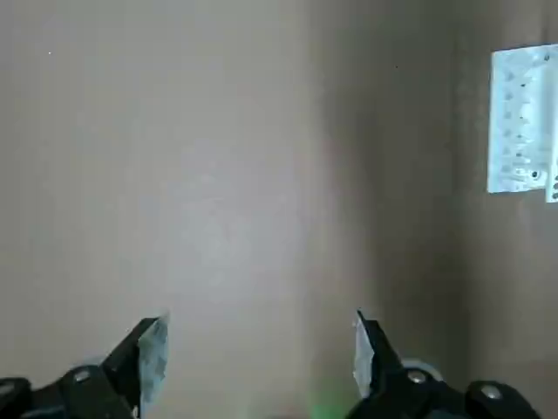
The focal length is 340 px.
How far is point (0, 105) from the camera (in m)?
0.549
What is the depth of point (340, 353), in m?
0.645
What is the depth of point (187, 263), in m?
0.608
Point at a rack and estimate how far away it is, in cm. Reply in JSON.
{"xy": [521, 119], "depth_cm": 52.5}
